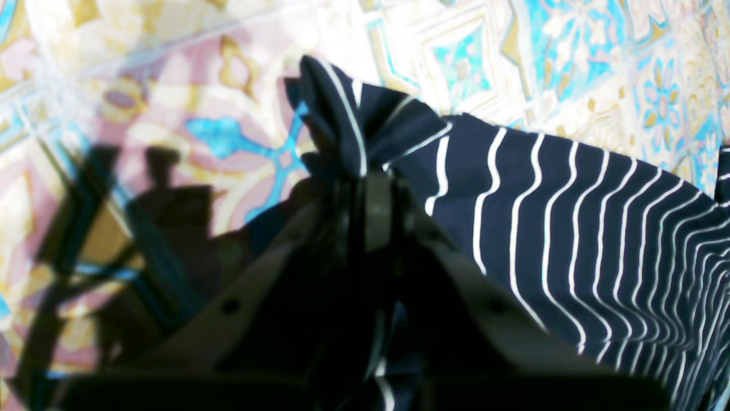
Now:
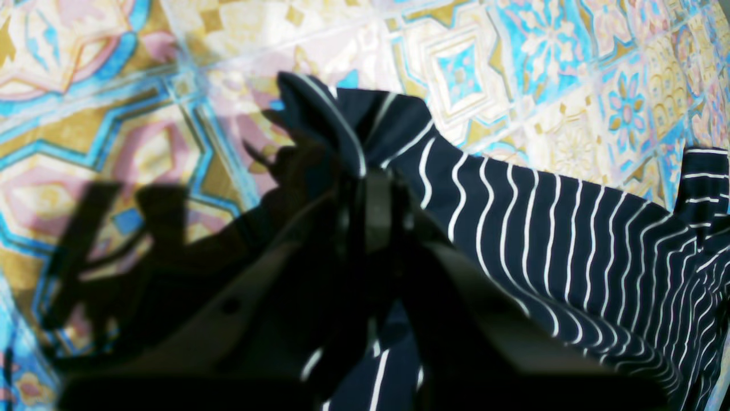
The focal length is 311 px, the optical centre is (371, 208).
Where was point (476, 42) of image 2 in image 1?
[485, 23]
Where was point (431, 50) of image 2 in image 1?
[424, 36]
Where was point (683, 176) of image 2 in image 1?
[719, 177]
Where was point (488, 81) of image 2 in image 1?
[500, 74]
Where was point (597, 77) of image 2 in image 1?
[633, 64]
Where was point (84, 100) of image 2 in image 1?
out of view
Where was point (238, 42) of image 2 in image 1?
[124, 34]
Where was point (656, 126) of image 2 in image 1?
[689, 120]
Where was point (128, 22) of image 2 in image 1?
out of view
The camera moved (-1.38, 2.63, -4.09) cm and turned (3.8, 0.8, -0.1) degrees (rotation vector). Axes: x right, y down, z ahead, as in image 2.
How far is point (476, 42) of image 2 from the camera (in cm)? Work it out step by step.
Same point in image 1: (485, 23)
Lens distortion: small
With the camera's turn undone = (485, 23) rotated by (-3.8, -0.8, 0.1) degrees = (476, 51)
Parallax in y = 51 - 42 = 9 px, too small to triangulate
Depth by eye ≈ 19.8 cm
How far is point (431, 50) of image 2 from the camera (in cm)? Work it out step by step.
Same point in image 1: (424, 36)
Lens distortion: small
With the camera's turn undone = (424, 36) rotated by (-3.8, -0.8, 0.1) degrees = (418, 62)
Parallax in x = 418 - 431 = -13 px
Pixels from centre = 418 - 371 = 47 px
Depth = (focal length * move right - pixels from centre * move ahead) / parallax = (311 * (-1.38) - 47 * (-4.09)) / (-13) = (-429.18 - (-192.23)) / (-13) = -236.95 / (-13) = 18.2 cm
